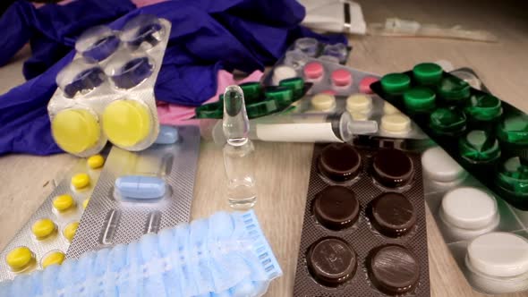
I'm about to grab the clear vial with liquid at x=238, y=151. How wide is it?

13 mm

Ignore everything else; how wide is the clear plastic packaging at x=110, y=88?

48 mm

What's the straight distance from the clear plastic packaging at x=110, y=88 over to the clear vial with liquid at x=238, y=151?

72 mm

Longest dimension, the clear vial with liquid at x=238, y=151 vs the clear plastic packaging at x=110, y=88: which is greater?

the clear plastic packaging

Camera-to-plastic syringe at x=303, y=128 range?

304 mm

